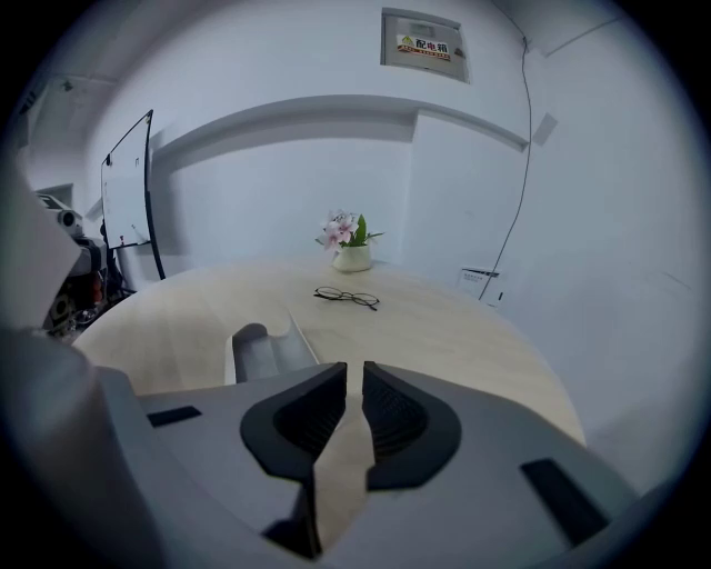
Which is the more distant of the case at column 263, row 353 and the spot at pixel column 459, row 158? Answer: the spot at pixel column 459, row 158
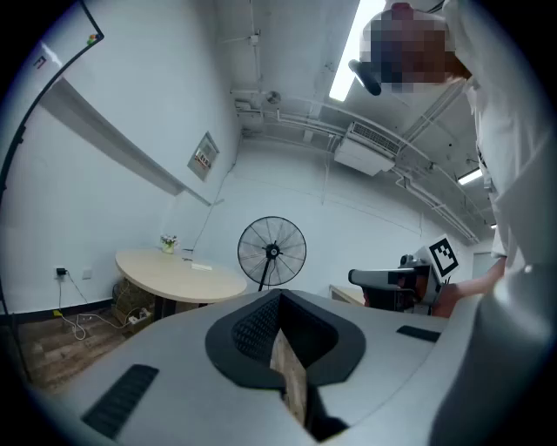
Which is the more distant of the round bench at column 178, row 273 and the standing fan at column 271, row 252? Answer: the standing fan
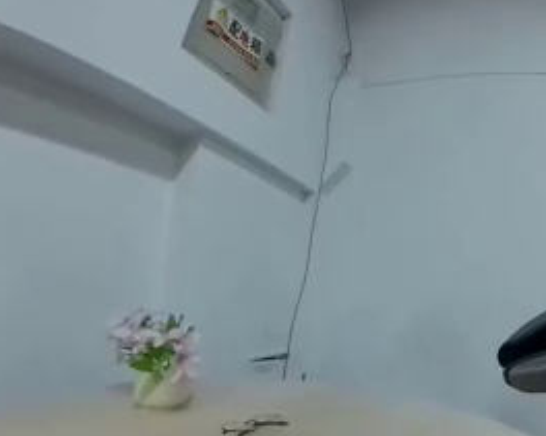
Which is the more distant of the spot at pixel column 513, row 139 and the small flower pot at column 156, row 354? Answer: the spot at pixel column 513, row 139
